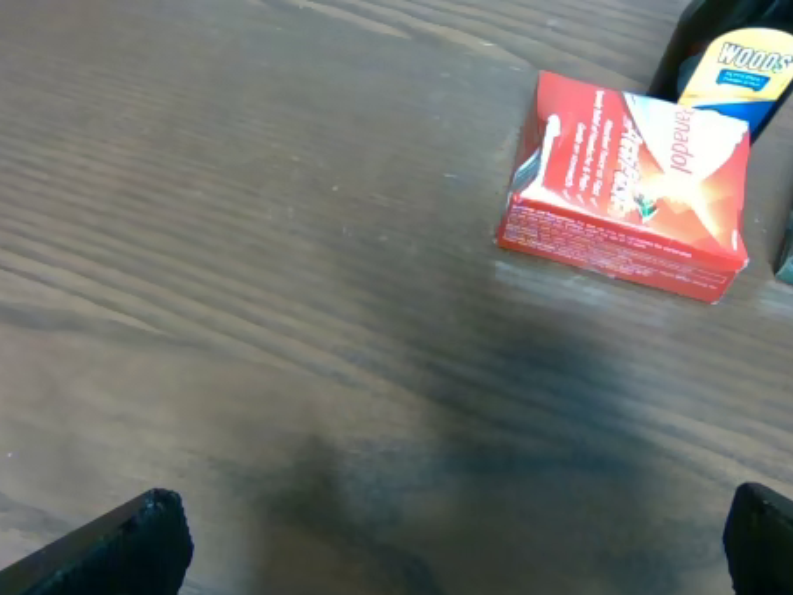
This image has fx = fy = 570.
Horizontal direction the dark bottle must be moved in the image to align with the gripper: left.
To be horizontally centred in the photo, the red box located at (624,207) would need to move left.
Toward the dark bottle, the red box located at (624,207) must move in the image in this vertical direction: up.
